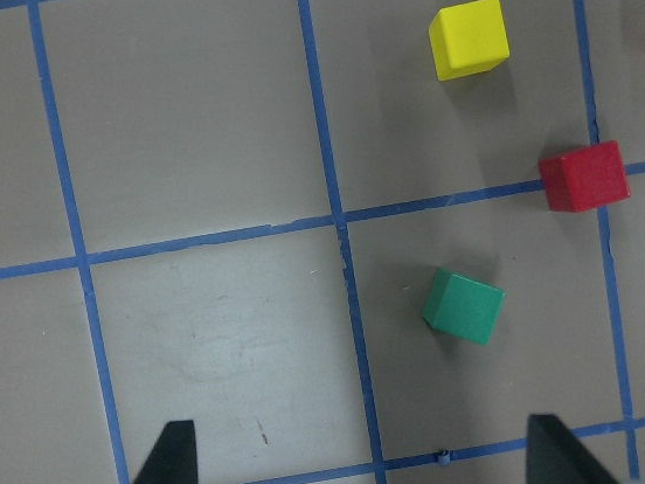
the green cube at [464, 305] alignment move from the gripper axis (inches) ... 4.3 right, 1.3 down
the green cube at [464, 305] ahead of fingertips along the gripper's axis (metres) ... 0.287
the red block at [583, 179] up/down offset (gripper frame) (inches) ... 2.8 up
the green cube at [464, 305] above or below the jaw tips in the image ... above
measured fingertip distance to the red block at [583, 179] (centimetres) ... 36.8
